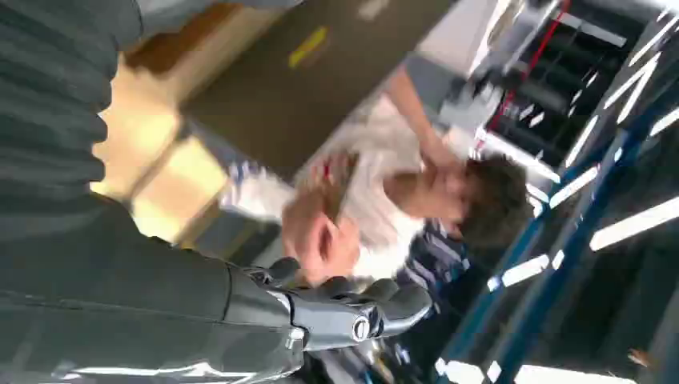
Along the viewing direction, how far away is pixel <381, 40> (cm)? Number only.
43.0
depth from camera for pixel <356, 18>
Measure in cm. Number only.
46.4
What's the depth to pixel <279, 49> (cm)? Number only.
47.1
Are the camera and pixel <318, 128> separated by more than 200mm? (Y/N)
Y
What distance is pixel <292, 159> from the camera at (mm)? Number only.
375
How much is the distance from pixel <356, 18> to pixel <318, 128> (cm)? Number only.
18.6
